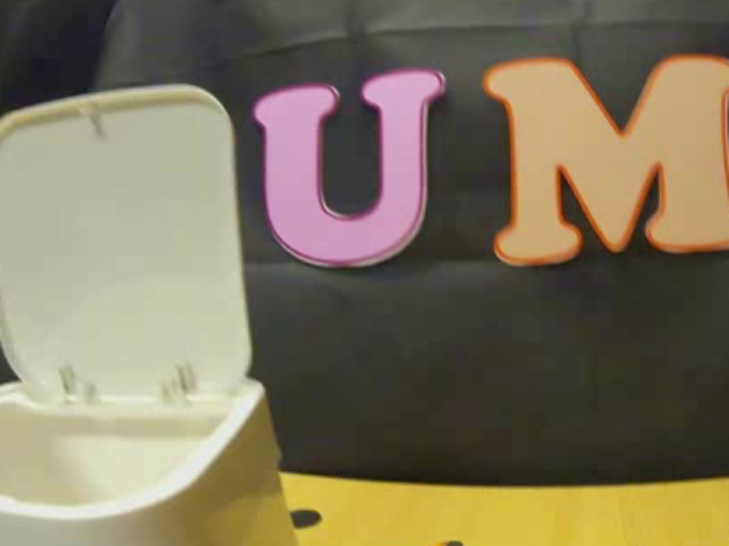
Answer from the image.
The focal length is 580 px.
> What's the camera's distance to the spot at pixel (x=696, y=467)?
about 66.4 centimeters
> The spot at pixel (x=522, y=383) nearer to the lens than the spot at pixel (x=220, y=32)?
yes
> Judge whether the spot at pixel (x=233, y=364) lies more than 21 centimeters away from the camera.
yes
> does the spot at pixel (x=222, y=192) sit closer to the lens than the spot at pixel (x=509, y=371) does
yes
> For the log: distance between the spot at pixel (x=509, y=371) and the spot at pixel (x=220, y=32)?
about 83.3 centimeters
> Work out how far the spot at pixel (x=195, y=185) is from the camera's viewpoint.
about 34.9 centimeters
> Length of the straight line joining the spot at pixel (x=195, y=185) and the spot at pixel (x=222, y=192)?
about 1.9 centimeters
